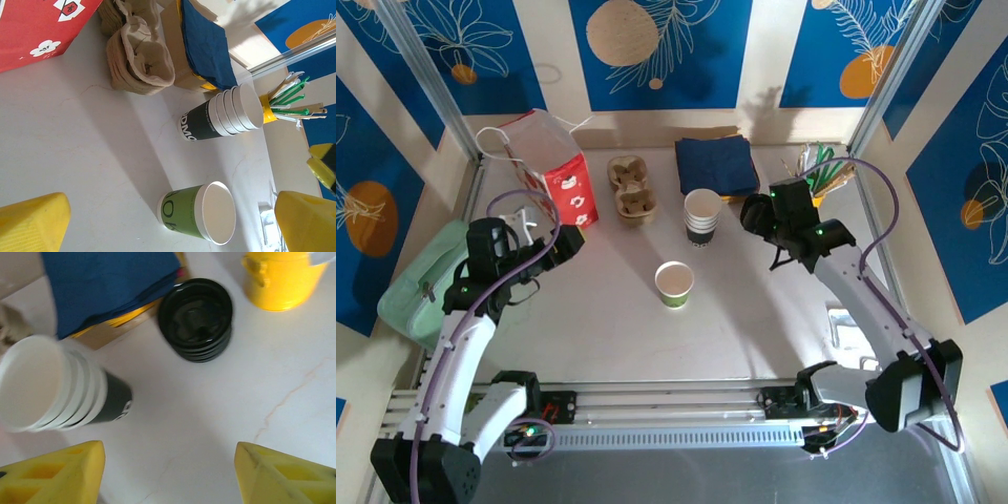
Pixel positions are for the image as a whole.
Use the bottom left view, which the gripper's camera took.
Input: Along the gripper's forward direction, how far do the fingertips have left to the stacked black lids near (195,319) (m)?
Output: 0.187 metres
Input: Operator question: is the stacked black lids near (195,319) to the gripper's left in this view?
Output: no
